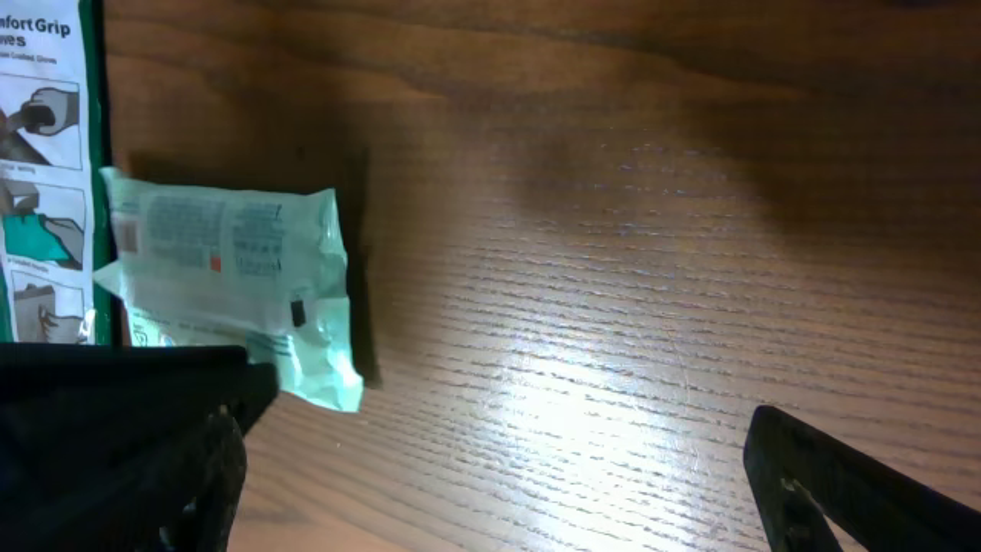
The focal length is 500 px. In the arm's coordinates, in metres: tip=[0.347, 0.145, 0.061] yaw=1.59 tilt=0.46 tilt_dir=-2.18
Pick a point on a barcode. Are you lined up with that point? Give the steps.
Barcode: at (124, 227)
Spot straight below the gripper: (570, 349)
Error right in the picture ≈ -0.182 m
Error up in the picture ≈ 0.036 m
Picture right, in the arm's axes = (cos(yaw), sin(yaw)) = (cos(1.59), sin(1.59)) = (-0.019, 1.000)
Picture up, in the arm's axes = (-sin(yaw), cos(yaw)) = (-1.000, -0.019)
Move = error right × picture right + error up × picture up = -0.182 × (-0.019, 1.000) + 0.036 × (-1.000, -0.019) = (-0.033, -0.183) m
Goal = tip + move = (0.347, 0.145) + (-0.033, -0.183) = (0.314, -0.038) m
Distance to move = √((-0.033)² + (-0.183)²) = 0.186 m
Lined up (within 0.02 m)? 0.186 ≥ 0.02, so no
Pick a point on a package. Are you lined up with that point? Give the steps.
Package: at (226, 275)
Spot straight below the gripper: (570, 349)
Error right in the picture ≈ -0.125 m
Error up in the picture ≈ 0.019 m
Picture right, in the arm's axes = (cos(yaw), sin(yaw)) = (cos(1.59), sin(1.59)) = (-0.019, 1.000)
Picture up, in the arm's axes = (-sin(yaw), cos(yaw)) = (-1.000, -0.019)
Move = error right × picture right + error up × picture up = -0.125 × (-0.019, 1.000) + 0.019 × (-1.000, -0.019) = (-0.017, -0.125) m
Goal = tip + move = (0.347, 0.145) + (-0.017, -0.125) = (0.330, 0.020) m
Distance to move = √((-0.017)² + (-0.125)²) = 0.126 m
Lined up (within 0.02 m)? 0.126 ≥ 0.02, so no
